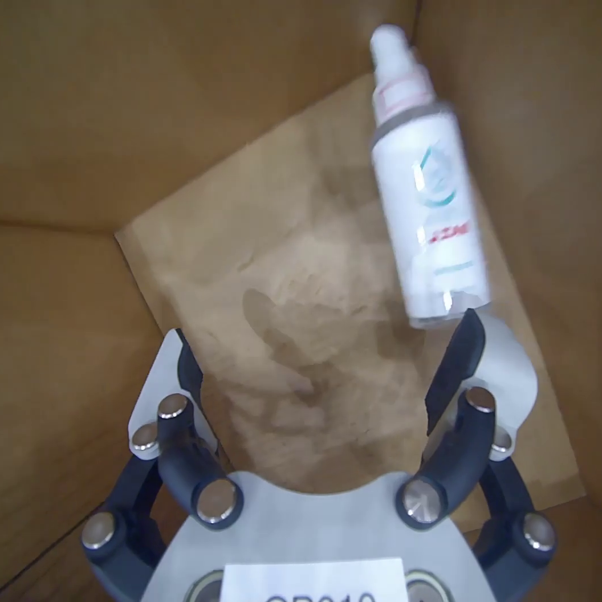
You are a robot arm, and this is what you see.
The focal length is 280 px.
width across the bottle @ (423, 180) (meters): 0.041
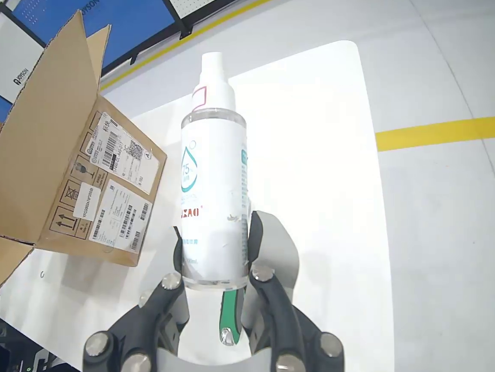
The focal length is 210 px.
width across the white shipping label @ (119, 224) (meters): 0.086
